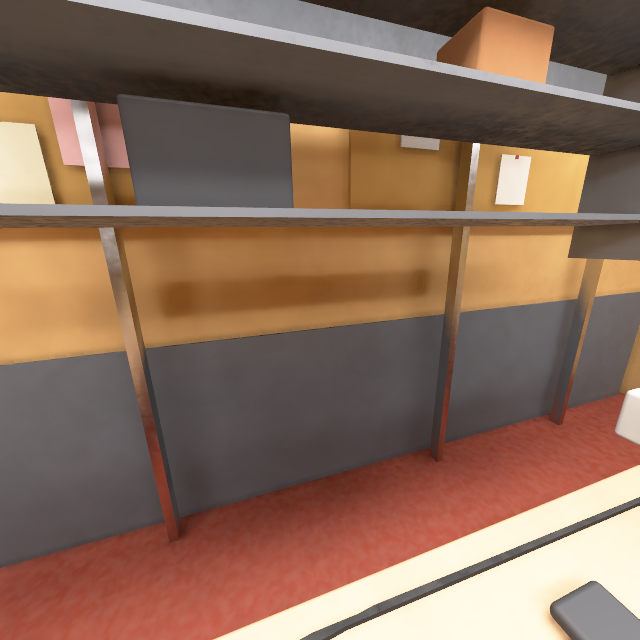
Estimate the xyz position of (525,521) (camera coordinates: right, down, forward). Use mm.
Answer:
(631, 619, 844)

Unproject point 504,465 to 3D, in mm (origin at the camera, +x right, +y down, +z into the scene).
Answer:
(1352, 1066, 2014)

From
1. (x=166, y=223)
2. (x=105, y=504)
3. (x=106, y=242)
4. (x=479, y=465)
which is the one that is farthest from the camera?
(x=479, y=465)

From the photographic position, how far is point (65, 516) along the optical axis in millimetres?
1468

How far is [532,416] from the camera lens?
2524 mm

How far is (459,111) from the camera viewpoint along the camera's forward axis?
0.784 m

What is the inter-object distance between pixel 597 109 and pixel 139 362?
1.867 metres

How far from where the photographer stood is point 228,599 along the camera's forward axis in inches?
50.62

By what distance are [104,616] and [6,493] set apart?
75.8cm

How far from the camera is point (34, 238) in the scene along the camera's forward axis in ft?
3.847

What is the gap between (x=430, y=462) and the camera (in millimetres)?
2056

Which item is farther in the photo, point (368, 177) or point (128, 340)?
point (368, 177)

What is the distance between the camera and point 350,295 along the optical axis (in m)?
1.693

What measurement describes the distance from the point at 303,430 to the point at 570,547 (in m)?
1.308

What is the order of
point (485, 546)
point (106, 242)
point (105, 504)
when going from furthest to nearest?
1. point (105, 504)
2. point (106, 242)
3. point (485, 546)

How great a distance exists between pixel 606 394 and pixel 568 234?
1878 millimetres

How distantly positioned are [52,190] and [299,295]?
44.33 inches

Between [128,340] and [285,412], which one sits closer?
[128,340]

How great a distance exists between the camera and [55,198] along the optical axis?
1.101m

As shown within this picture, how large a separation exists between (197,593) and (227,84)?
200.0 cm

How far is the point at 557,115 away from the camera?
0.823m

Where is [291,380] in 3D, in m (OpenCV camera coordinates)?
(-0.174, 0.369, 1.677)

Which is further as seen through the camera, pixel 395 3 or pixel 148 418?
pixel 148 418
